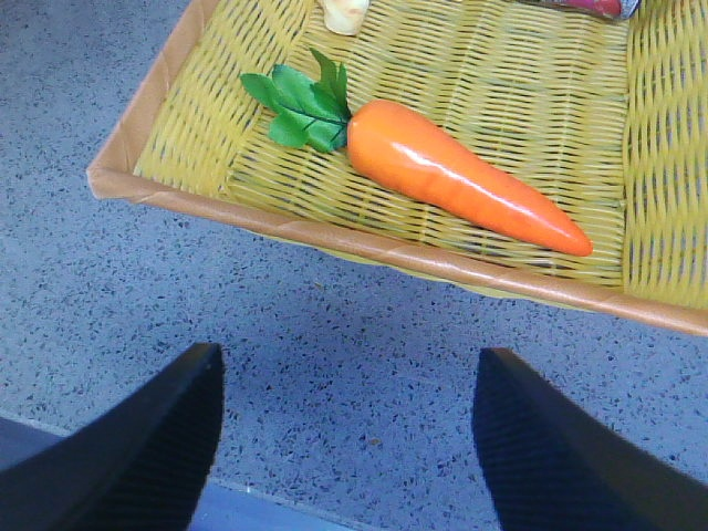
pixel column 249, row 328 depth (from camera) - 11 inches
depth to the carrot near column 454, row 170 - 11 inches
distant one of pixel column 106, row 113, pixel column 450, row 447 - pixel column 106, row 113
depth of pixel column 687, row 116 - 12 inches
3D dist pixel column 694, row 121 to the carrot near column 454, row 170 - 5 inches
pixel column 45, row 330 depth estimate - 11 inches
